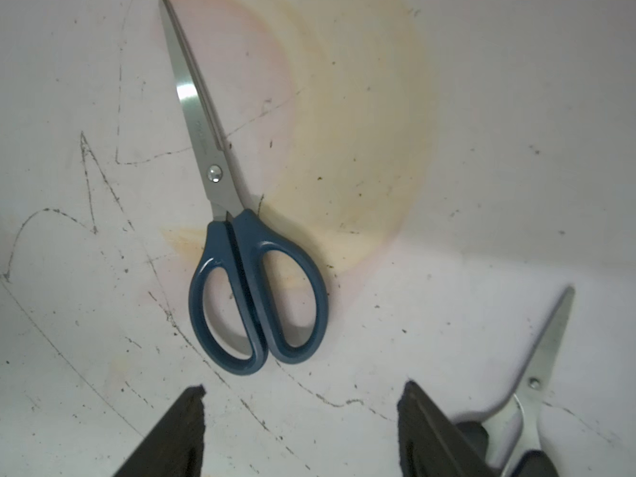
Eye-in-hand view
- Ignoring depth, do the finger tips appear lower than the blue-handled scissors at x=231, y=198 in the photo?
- Yes.
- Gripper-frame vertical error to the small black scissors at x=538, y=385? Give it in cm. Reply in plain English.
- It's 2.9 cm down in the gripper's frame.
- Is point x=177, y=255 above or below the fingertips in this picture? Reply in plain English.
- Point x=177, y=255 appears above the fingertips in the picture.
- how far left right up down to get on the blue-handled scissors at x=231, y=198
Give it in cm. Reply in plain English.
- That's 3.2 cm left and 3.0 cm up.
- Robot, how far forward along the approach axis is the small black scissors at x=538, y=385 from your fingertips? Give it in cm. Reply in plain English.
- Around 3.0 cm forward.
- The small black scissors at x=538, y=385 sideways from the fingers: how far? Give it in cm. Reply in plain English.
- It comes to 10.0 cm right.
